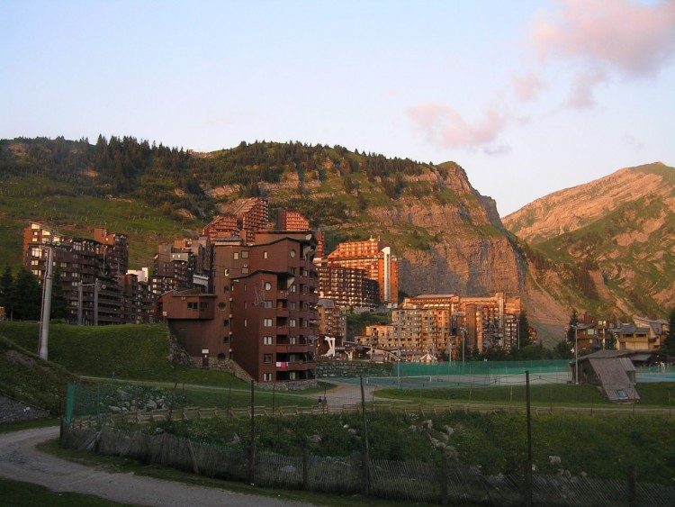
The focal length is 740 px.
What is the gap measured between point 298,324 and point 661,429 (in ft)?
128

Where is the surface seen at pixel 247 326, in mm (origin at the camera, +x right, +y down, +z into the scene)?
(-8822, 7182, 73188)

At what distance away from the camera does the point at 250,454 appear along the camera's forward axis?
26.5m

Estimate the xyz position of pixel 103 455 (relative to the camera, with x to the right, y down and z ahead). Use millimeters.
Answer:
(-9004, 7772, 28641)

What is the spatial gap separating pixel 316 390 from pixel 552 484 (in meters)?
43.6

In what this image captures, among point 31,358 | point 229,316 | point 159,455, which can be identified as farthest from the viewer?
point 229,316

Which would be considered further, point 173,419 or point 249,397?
point 249,397

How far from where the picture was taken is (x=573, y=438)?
4197cm

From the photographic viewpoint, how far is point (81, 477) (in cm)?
2434

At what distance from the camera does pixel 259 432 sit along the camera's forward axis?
35531 millimetres

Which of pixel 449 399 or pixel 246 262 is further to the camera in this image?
pixel 246 262

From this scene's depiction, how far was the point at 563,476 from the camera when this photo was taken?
36250mm

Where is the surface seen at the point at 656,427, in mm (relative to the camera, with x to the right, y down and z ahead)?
(19339, 10529, 45031)

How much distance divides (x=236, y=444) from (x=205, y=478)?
7.15 m

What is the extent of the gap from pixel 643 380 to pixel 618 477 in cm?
3940

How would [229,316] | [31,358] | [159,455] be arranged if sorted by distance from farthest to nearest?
[229,316] > [31,358] > [159,455]

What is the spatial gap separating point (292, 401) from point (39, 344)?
70.6 ft

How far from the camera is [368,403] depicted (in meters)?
50.2

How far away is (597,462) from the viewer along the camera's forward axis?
3931 cm

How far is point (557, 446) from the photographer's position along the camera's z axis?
40656mm

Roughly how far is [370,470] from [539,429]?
1965cm

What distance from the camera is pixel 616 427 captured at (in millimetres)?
44500

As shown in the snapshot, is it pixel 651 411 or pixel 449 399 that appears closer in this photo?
pixel 651 411
